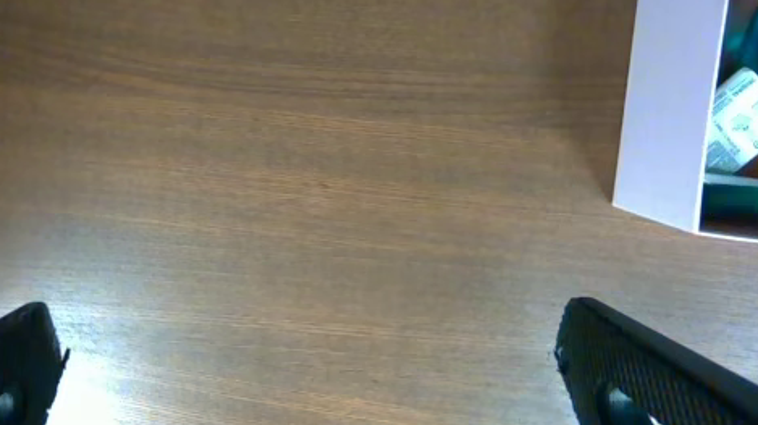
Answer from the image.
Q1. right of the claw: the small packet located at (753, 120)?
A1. Yes

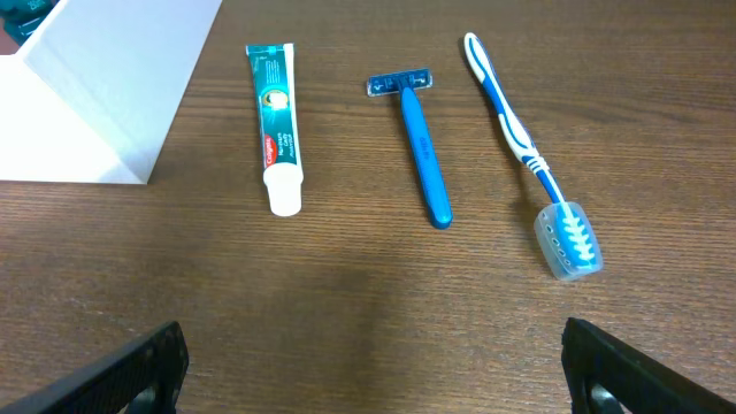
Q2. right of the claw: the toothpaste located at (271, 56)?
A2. No

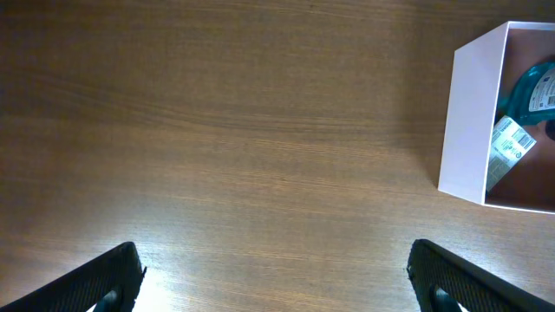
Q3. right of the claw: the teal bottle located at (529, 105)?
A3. Yes

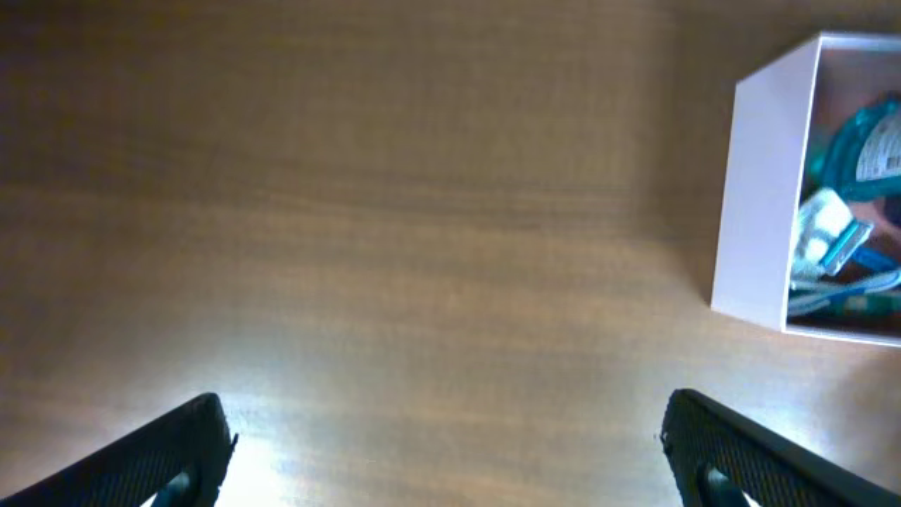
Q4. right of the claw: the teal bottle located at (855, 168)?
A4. Yes

